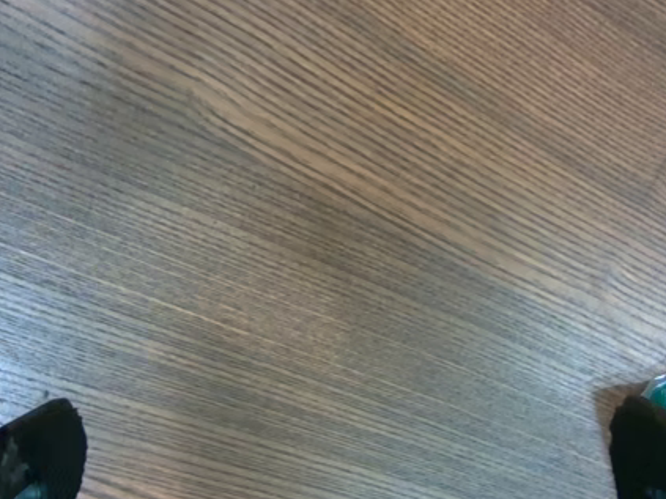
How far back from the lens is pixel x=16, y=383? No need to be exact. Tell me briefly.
Depth: 17 cm.
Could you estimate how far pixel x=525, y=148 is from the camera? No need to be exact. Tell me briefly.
Maybe 18 cm.
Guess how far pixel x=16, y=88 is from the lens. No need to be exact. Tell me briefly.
Its depth is about 15 cm.
